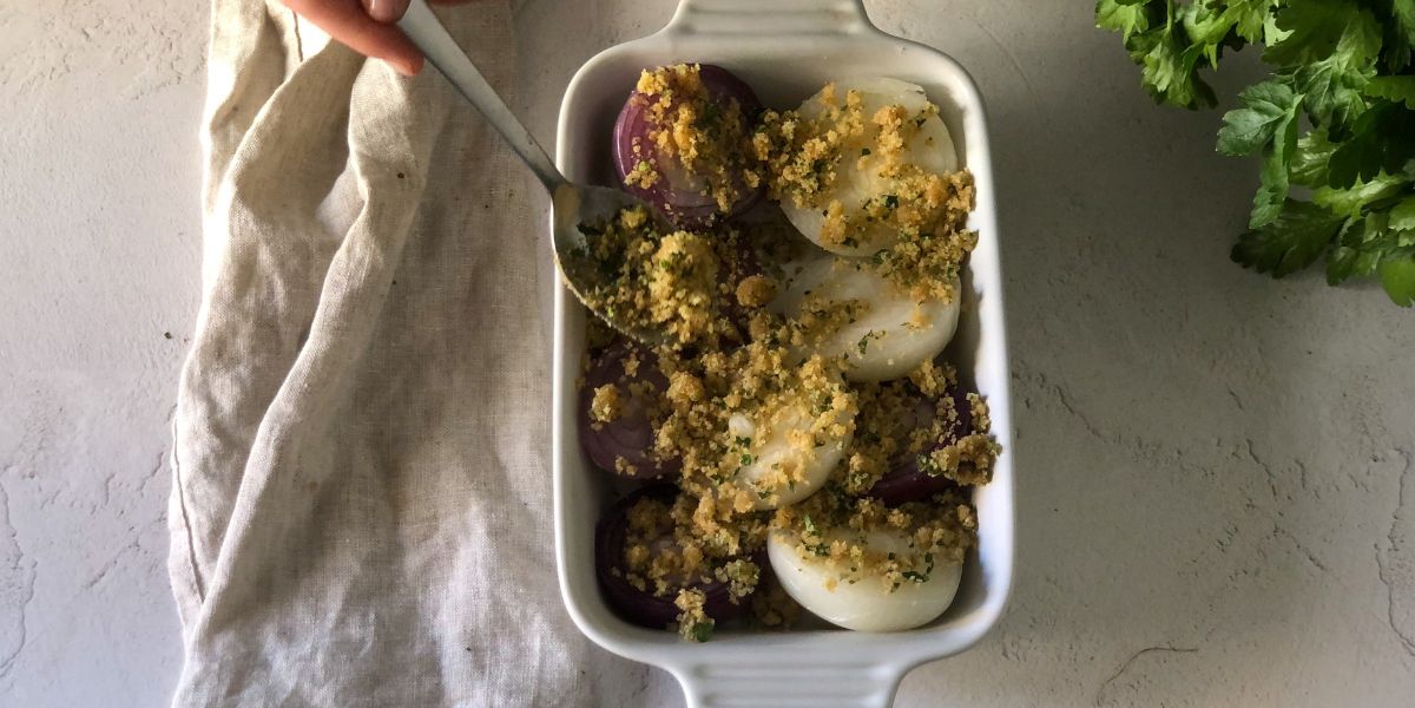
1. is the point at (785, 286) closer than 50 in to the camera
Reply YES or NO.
YES
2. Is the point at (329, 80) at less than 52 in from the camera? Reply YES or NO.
YES
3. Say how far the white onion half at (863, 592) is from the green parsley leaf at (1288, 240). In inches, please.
9.1
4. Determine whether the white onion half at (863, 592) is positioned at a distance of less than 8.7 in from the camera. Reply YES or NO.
NO
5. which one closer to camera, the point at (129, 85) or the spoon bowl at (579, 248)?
spoon bowl at (579, 248)
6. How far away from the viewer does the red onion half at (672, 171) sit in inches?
22.3
